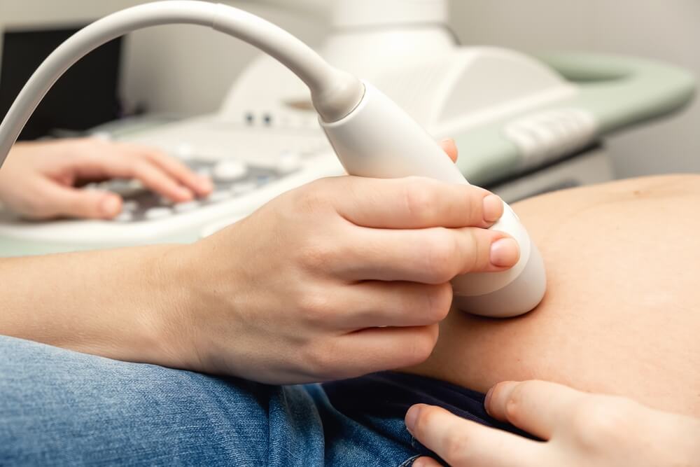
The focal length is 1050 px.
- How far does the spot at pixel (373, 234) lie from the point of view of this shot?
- Somewhere near 420 mm.
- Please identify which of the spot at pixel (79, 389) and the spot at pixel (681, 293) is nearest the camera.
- That would be the spot at pixel (79, 389).
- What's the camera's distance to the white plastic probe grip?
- That's 436 mm.
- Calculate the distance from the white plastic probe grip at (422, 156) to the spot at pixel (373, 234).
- Best guess: 41 mm.
